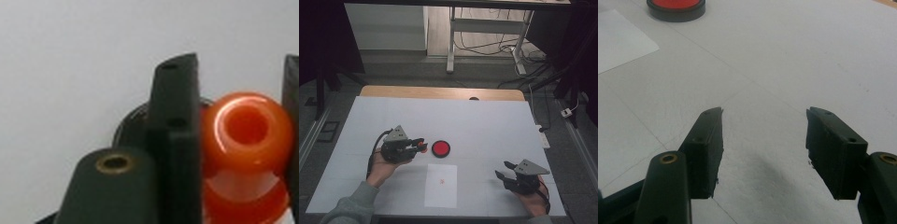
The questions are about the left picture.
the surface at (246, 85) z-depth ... 0.271 m
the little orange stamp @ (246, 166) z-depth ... 0.094 m
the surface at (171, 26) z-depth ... 0.305 m
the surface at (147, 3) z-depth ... 0.321 m
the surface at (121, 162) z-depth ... 0.079 m
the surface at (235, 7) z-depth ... 0.322 m
